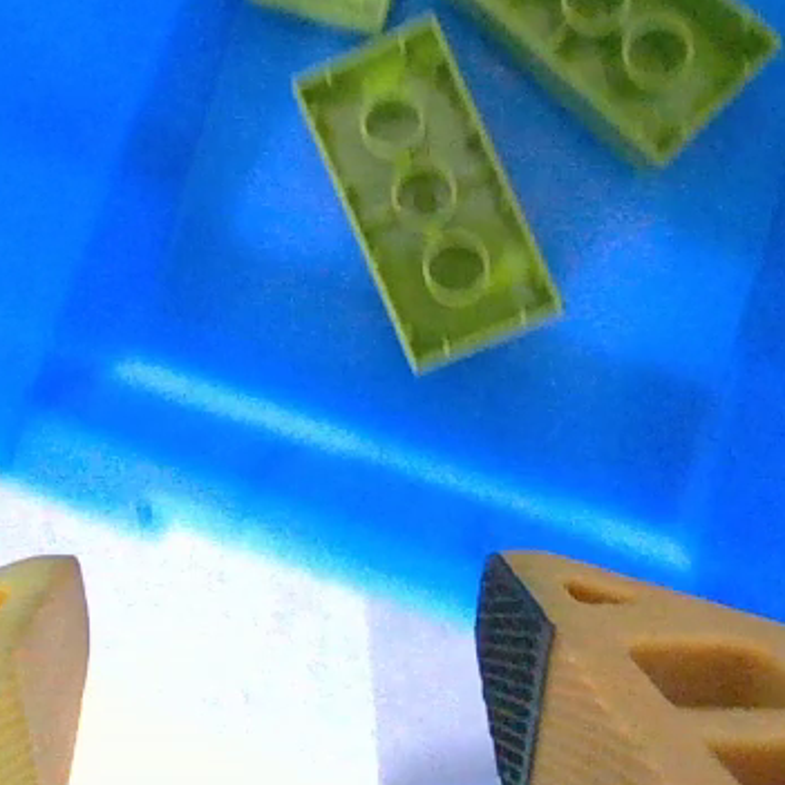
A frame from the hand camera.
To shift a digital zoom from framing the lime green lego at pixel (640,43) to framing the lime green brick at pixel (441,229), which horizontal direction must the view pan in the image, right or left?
left
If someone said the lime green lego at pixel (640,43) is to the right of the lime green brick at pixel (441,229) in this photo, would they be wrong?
no
